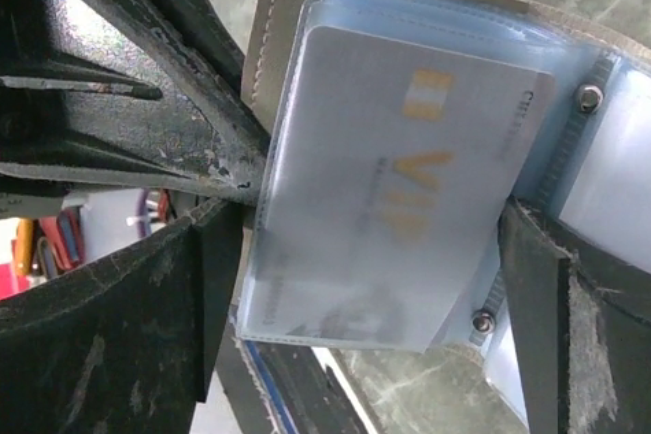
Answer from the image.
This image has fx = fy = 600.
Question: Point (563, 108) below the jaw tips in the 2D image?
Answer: no

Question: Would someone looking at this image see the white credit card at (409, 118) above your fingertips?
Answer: yes

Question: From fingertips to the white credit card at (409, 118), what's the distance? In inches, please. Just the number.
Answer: 1.4

